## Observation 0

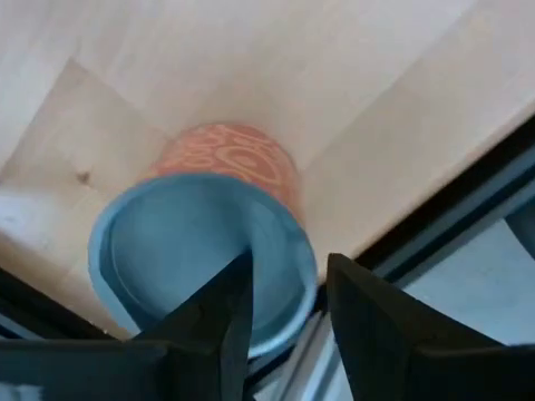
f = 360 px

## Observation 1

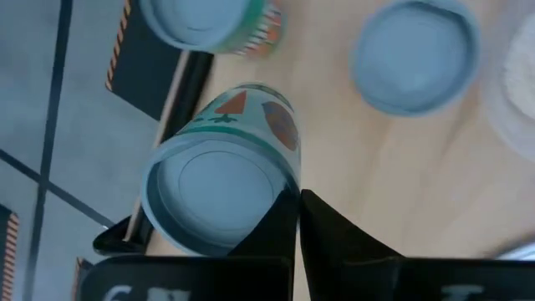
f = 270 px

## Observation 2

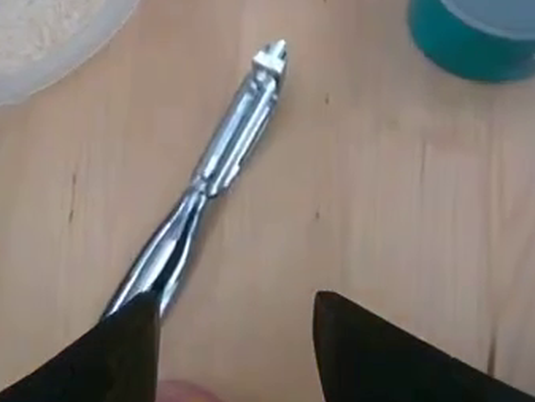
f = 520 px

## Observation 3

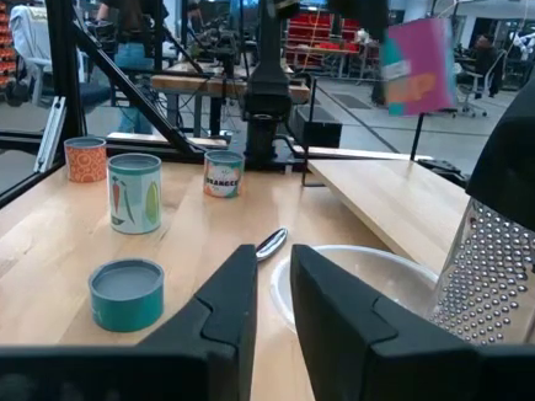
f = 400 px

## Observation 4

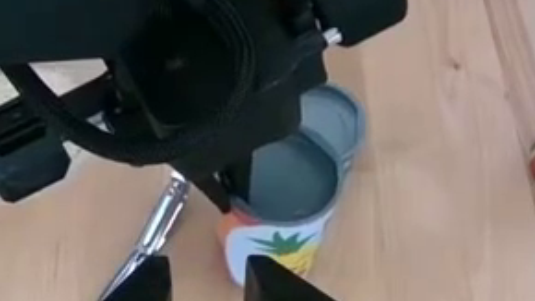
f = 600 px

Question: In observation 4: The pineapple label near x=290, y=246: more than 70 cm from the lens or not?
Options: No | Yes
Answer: No

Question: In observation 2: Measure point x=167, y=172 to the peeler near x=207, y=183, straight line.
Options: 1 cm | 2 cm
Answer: 2 cm

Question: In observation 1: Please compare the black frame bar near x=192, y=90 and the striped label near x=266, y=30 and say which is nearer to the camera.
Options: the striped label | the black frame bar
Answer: the striped label

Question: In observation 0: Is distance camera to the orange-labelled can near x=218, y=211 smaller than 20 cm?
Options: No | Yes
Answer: Yes

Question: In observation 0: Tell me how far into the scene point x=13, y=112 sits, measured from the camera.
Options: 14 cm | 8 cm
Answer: 14 cm

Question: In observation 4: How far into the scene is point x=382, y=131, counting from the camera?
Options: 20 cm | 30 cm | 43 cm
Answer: 43 cm

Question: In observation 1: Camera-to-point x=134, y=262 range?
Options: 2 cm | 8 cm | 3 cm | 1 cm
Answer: 3 cm

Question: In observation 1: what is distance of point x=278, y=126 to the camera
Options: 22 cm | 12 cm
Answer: 12 cm

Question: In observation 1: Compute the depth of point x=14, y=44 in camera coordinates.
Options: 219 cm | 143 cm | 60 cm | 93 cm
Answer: 143 cm

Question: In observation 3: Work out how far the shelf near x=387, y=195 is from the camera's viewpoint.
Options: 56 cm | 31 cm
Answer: 56 cm

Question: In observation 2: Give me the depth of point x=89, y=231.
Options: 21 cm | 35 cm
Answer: 21 cm

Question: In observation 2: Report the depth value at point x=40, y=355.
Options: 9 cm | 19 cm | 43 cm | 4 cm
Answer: 19 cm

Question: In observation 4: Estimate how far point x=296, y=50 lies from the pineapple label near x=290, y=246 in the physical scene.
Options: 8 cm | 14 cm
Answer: 14 cm

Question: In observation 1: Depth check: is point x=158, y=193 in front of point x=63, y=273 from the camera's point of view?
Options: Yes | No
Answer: Yes

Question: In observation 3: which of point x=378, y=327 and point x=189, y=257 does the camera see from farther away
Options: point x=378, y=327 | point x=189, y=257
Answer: point x=189, y=257

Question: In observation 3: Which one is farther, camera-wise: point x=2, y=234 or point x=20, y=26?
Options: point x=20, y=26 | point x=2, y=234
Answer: point x=20, y=26

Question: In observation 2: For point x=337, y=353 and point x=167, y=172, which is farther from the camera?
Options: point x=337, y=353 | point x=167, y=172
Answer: point x=167, y=172

